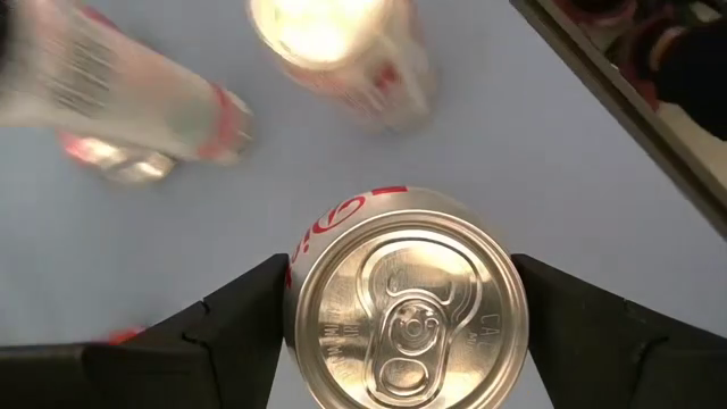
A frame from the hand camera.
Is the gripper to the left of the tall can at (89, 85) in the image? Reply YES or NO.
NO
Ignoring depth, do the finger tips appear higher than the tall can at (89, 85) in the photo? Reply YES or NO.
NO.
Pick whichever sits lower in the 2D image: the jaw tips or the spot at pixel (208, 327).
In the 2D image, the spot at pixel (208, 327) appears lower than the jaw tips.
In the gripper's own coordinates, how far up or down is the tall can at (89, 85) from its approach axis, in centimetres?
The up/down move of the end effector in its own frame that lines it up with the tall can at (89, 85) is 5 centimetres up.
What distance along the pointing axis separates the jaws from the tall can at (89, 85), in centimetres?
Depth-wise, along the approach, the tall can at (89, 85) lies in front of the fingers by 7 centimetres.
